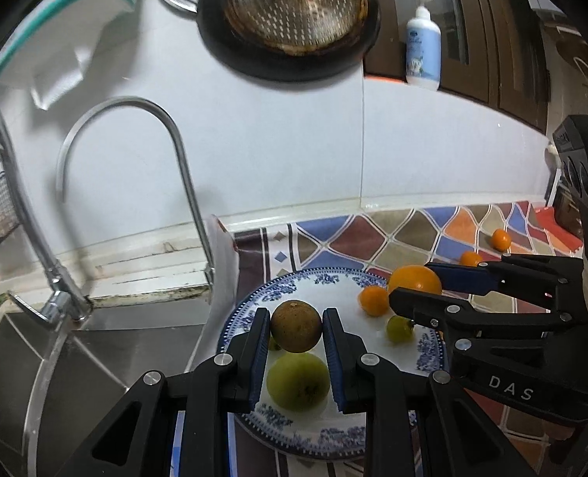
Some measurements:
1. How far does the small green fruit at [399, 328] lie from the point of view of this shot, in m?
0.200 m
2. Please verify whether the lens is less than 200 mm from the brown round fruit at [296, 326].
yes
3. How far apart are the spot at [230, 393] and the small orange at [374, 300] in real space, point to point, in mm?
198 mm
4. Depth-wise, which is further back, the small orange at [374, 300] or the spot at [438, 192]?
the spot at [438, 192]
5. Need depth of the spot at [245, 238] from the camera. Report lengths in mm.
333 mm
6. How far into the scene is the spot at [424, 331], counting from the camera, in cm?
20.7 cm
